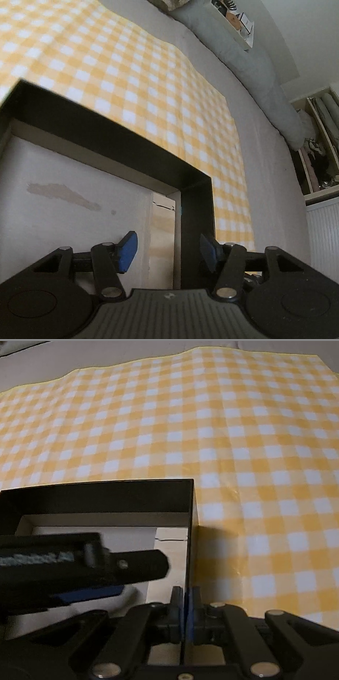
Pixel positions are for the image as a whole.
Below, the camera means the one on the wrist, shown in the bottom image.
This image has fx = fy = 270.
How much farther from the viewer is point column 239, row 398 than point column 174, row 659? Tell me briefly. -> Close to 19.9 centimetres.
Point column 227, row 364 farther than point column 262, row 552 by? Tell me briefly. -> Around 18.2 centimetres deeper.
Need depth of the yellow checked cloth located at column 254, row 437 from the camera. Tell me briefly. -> 31.6 centimetres.
